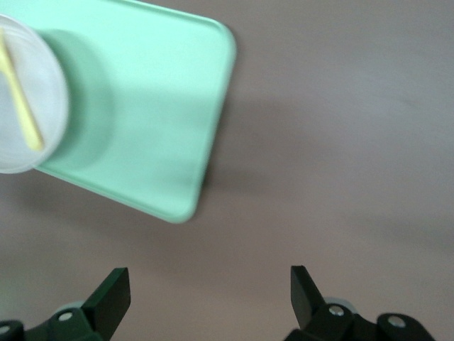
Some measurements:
(1) I need the distance from the fingertips to the small pale-yellow plastic fork.
Solution: The gap between the jaw tips and the small pale-yellow plastic fork is about 13.8in.
(2) displacement to the tray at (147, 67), fingertip origin, gripper axes
Solution: Relative to the jaws and in their own frame, the tray is 3.6in left, 6.7in up and 8.3in forward.
